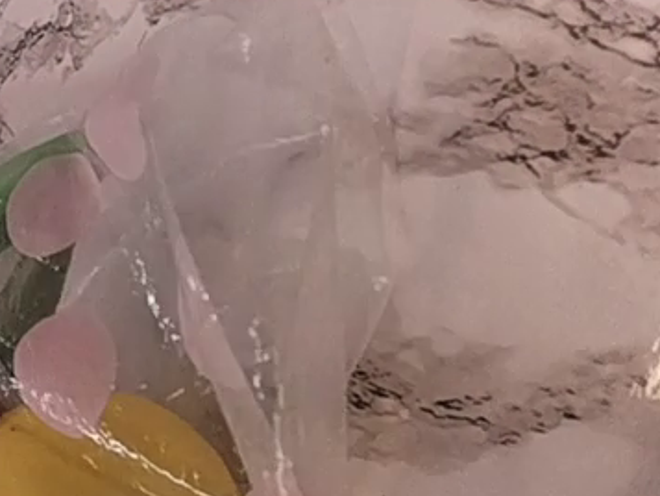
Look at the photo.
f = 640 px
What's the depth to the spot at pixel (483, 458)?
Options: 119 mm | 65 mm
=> 119 mm
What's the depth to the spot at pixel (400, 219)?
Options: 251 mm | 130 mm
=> 130 mm
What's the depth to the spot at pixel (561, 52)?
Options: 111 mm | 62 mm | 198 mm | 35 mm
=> 111 mm
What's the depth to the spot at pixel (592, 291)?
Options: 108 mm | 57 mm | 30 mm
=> 108 mm
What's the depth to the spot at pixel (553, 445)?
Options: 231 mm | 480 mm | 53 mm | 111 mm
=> 111 mm
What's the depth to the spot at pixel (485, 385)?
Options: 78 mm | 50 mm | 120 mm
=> 120 mm
